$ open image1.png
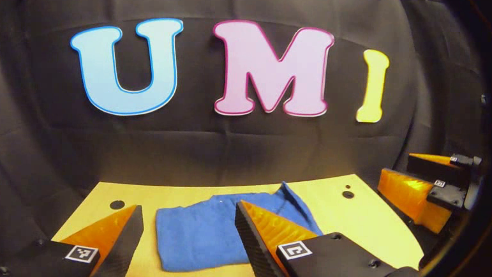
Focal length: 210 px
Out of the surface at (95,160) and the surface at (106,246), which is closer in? the surface at (106,246)
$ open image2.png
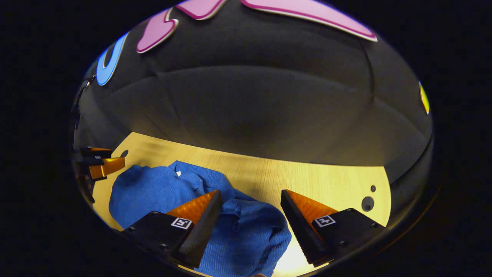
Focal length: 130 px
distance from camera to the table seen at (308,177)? 24.6 centimetres
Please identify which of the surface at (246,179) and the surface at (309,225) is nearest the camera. the surface at (309,225)
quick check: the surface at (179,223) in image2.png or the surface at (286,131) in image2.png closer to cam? the surface at (179,223) in image2.png
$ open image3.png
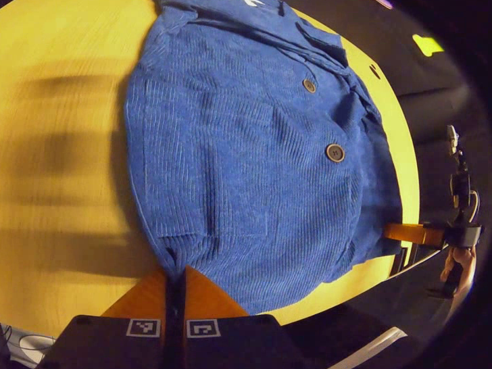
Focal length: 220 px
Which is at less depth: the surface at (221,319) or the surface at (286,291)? the surface at (221,319)
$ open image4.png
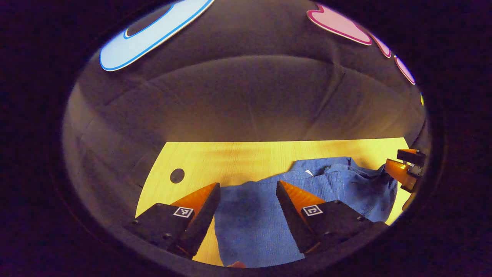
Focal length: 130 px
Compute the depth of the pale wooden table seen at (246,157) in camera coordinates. 32.6 centimetres
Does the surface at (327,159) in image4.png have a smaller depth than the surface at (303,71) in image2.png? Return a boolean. false
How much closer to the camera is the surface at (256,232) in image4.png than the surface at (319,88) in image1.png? 39.8 centimetres
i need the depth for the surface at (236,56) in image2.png 11.2 centimetres
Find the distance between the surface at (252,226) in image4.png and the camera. 19.7 centimetres
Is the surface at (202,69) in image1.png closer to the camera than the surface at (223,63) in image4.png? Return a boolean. false
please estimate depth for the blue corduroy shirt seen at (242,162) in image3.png 18.7 centimetres
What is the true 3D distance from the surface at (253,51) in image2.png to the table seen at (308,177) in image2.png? 28.5 centimetres
